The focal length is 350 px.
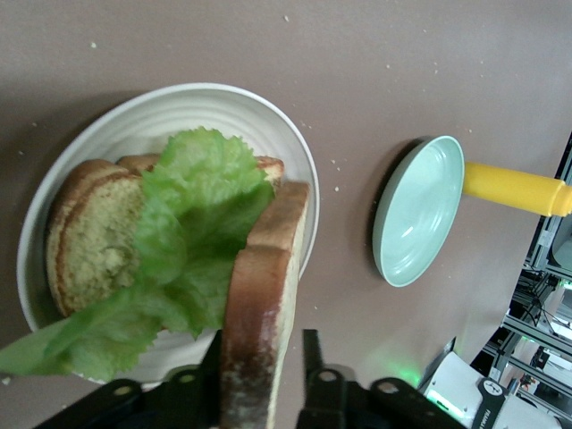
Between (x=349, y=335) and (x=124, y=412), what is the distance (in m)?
0.394

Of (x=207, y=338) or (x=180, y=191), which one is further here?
(x=207, y=338)

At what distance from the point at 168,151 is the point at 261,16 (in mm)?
116

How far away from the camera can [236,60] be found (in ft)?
0.734

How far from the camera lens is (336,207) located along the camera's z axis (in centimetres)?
34.9

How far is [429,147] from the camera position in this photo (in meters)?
0.408

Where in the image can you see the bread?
(260, 332)

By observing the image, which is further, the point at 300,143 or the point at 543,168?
the point at 543,168

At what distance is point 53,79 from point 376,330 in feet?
1.615

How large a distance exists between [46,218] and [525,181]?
0.523 metres

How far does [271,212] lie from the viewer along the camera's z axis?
6.47 inches

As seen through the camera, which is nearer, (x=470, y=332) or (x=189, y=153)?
(x=189, y=153)

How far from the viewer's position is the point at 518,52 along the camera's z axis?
0.557 m

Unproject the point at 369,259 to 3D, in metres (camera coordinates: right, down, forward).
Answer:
(0.100, 0.051, 0.433)

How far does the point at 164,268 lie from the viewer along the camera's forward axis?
0.177 metres

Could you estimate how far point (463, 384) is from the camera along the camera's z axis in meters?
0.790

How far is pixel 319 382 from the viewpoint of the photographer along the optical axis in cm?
11.4

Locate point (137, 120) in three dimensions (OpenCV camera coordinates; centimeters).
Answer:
(-7.8, -5.0, 17.7)
